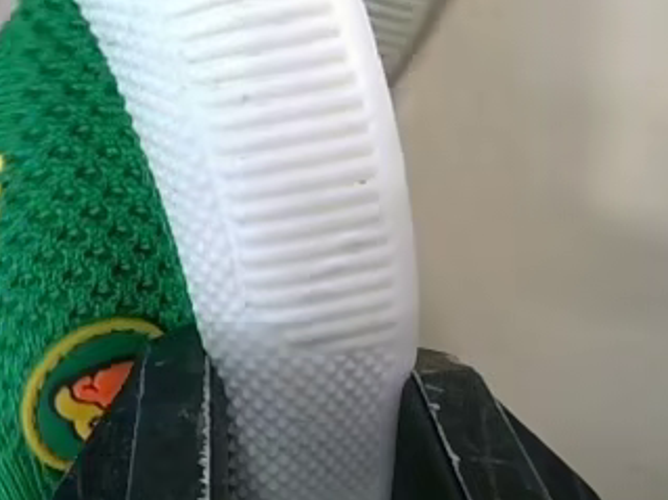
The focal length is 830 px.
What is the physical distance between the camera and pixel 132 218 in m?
0.098

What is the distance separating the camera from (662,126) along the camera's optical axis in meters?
0.094

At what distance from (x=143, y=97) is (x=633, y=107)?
5.3 cm

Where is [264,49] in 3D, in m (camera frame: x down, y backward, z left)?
(-0.018, -0.074, 0.006)

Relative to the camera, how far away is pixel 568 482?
0.074m

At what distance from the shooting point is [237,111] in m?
0.074

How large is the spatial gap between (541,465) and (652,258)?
2.9 cm

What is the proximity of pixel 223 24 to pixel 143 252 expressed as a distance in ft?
0.109

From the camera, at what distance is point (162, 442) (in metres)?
0.068

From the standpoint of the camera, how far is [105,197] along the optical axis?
100 millimetres

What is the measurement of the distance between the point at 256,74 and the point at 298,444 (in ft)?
0.117

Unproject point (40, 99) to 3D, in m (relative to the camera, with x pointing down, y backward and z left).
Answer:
(-0.020, -0.107, 0.039)

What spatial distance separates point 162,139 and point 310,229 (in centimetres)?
1.7

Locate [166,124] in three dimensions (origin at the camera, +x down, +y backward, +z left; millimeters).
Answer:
(-12, -78, 16)

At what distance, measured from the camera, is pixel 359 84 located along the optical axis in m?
0.076

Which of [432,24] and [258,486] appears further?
[432,24]

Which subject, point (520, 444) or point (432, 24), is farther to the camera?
point (432, 24)

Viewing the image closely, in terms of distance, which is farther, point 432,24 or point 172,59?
point 432,24

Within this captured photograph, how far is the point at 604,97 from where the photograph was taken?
9.8 centimetres

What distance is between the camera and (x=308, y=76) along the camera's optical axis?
2.94 inches

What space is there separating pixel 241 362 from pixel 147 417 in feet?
0.037
